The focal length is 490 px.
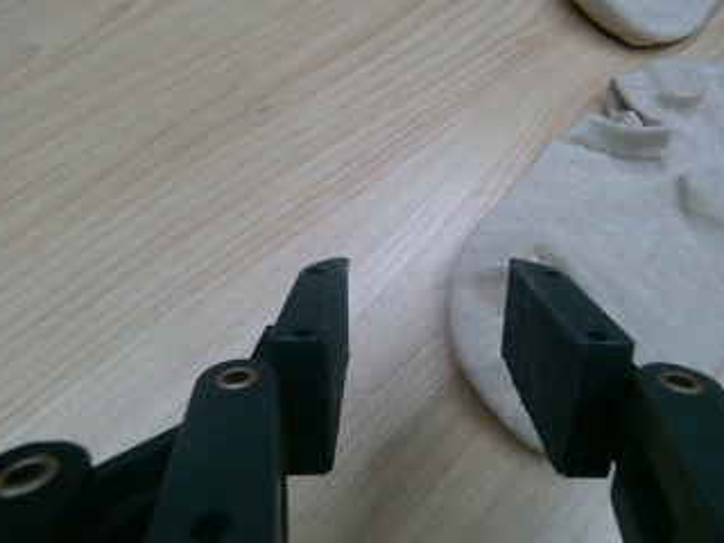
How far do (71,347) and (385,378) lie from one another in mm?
96

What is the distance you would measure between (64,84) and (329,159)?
129 mm

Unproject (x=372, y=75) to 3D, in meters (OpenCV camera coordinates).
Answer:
(0.005, -0.086, 0.215)

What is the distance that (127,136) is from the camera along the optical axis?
200mm

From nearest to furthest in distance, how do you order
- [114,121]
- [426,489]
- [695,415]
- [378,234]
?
[695,415] → [426,489] → [378,234] → [114,121]

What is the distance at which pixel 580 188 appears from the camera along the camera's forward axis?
0.172 m

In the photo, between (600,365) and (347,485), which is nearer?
(600,365)

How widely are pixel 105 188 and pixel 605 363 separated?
181 mm

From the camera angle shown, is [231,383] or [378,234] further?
[378,234]

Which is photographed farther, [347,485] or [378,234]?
[378,234]

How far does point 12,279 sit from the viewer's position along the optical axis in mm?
166

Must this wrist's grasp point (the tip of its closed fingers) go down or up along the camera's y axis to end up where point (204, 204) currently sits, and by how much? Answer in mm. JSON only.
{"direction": "up", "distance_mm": 32}

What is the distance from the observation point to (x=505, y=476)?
126mm

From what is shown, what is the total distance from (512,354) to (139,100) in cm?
19.1

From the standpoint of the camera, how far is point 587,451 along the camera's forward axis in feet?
0.245

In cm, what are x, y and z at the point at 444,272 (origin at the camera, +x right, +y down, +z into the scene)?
(2.7, 0.0, 16.0)

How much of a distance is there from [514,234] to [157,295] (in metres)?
0.119

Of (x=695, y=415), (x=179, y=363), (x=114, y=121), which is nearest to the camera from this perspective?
(x=695, y=415)

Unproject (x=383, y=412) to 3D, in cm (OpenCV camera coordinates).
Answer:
(0.6, 3.9, 13.7)

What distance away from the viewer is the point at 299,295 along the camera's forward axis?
0.088 metres

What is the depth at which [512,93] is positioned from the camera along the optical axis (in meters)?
0.205

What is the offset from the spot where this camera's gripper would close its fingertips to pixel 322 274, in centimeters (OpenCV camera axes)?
(-2.1, -0.7, -1.7)

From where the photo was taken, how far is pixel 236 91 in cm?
21.3

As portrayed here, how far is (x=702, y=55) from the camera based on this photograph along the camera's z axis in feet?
0.705

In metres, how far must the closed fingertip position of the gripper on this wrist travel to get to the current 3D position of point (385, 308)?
0.042

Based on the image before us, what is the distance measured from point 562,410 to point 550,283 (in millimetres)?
25

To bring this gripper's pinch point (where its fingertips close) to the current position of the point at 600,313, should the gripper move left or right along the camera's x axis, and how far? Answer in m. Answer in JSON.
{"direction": "right", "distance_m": 0.025}
